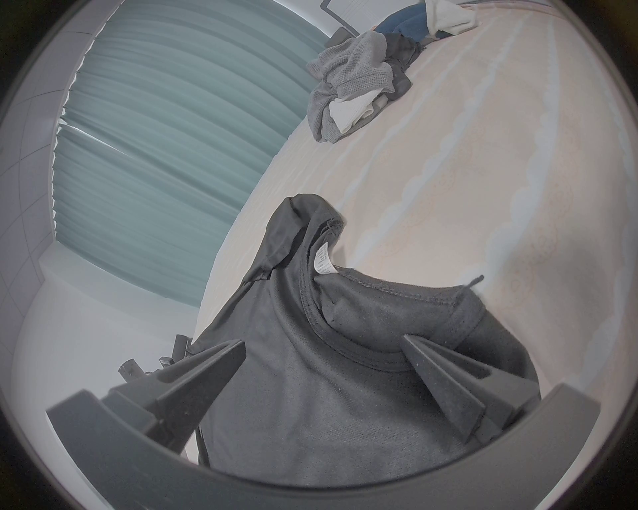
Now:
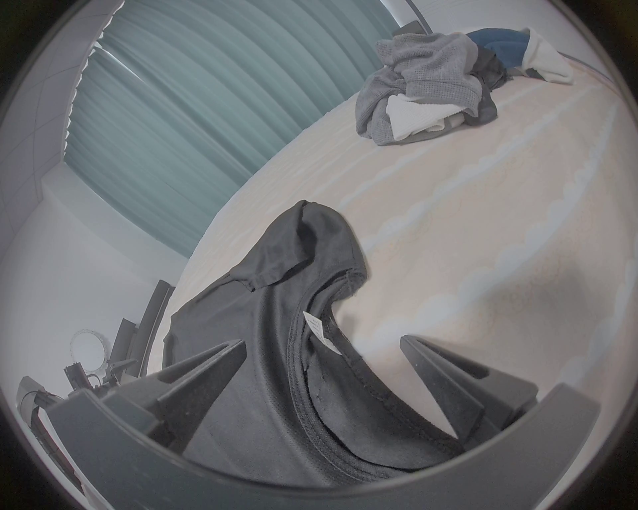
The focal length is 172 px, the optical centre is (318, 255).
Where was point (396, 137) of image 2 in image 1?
[342, 131]
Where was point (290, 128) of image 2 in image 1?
[262, 160]
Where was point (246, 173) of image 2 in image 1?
[233, 212]
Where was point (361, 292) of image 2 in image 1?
[342, 235]
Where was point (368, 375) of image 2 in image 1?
[362, 278]
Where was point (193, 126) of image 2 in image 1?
[174, 181]
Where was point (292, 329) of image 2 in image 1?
[302, 285]
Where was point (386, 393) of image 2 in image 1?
[379, 284]
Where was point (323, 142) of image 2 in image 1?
[292, 159]
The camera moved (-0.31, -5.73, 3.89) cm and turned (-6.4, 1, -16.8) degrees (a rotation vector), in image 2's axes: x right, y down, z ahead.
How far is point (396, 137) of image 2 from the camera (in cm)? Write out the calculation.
Same point in image 1: (342, 131)
Lens distortion: too large to triangulate
Estimated depth ≈ 17.5 cm
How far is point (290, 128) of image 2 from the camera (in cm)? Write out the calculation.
Same point in image 1: (262, 160)
Lens distortion: too large to triangulate
Estimated depth ≈ 111.8 cm
